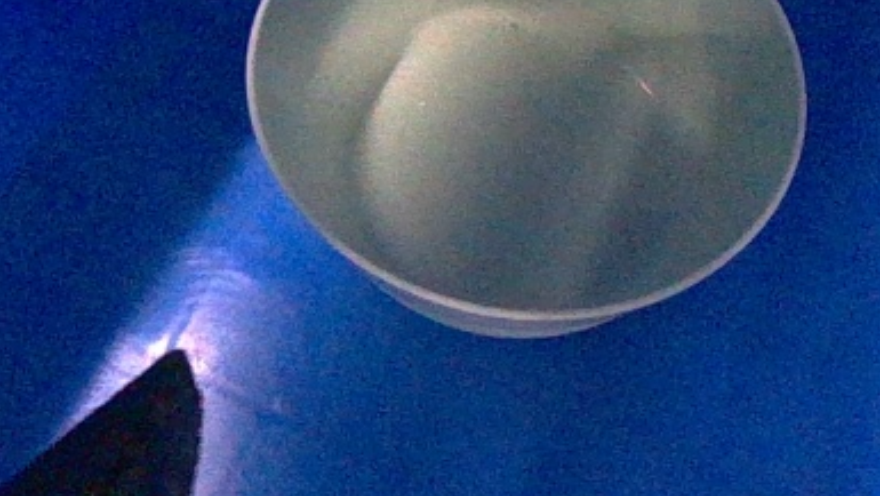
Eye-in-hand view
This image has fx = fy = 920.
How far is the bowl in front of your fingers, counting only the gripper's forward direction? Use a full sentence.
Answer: The gripper's remaining advance to be level with the bowl is 15.8 centimeters.
